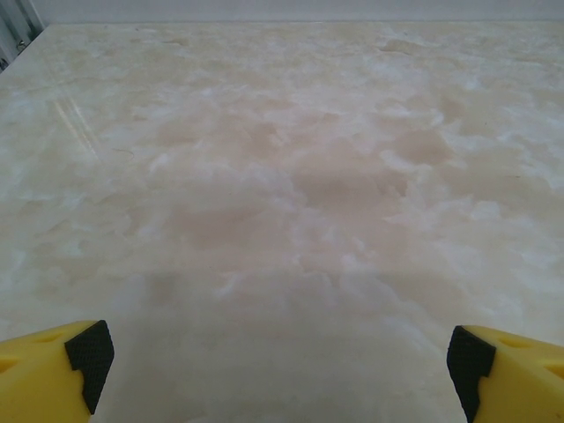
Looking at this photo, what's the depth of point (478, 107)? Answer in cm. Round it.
Around 26 cm.
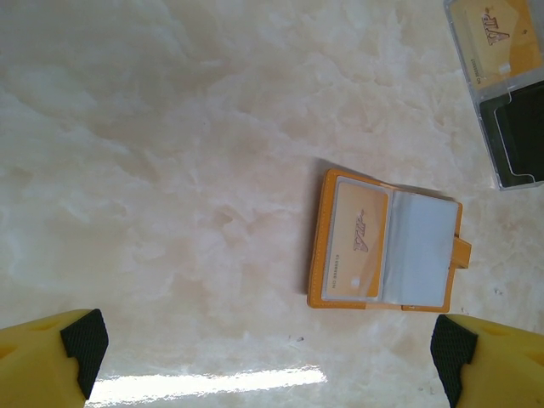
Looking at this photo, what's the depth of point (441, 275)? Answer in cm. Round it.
Around 29 cm.
